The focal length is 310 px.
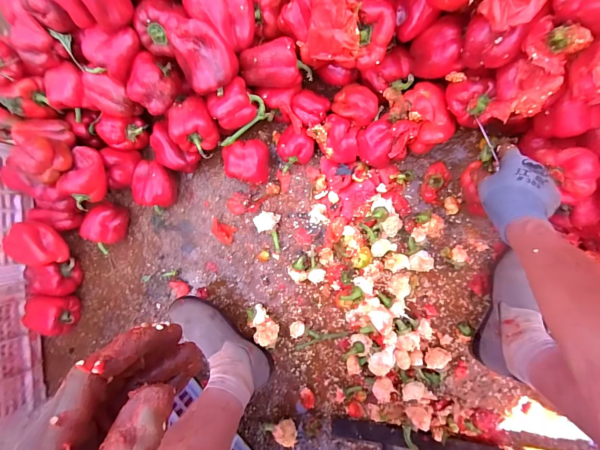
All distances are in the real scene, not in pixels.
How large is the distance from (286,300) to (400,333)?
0.225m

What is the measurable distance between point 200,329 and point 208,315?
28 millimetres

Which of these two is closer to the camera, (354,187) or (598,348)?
(598,348)

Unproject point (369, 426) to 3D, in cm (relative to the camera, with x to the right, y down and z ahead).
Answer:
(13.4, 38.9, 59.6)

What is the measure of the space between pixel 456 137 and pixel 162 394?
1.961ft

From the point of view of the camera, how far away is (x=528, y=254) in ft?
1.101

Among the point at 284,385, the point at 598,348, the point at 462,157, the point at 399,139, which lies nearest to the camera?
the point at 598,348

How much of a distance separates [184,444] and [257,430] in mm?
248

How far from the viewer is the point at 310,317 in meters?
0.624

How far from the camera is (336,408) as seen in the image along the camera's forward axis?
626 millimetres

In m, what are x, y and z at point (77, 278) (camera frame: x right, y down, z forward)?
(-0.497, 0.120, 0.690)

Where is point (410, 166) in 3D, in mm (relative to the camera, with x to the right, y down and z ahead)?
(208, -111, 582)

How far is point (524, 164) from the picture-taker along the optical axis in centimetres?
40.5

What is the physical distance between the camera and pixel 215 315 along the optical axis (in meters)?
0.582

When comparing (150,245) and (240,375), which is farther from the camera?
(150,245)

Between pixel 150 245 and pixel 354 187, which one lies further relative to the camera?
pixel 150 245

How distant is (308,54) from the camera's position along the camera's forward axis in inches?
18.99

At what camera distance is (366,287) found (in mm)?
566

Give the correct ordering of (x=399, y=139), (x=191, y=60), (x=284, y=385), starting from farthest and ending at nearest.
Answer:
(x=284, y=385)
(x=399, y=139)
(x=191, y=60)

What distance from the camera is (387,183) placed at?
57.7 centimetres

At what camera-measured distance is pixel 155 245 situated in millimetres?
679

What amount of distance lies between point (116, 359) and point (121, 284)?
1.899 ft

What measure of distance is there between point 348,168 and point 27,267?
2.342 feet
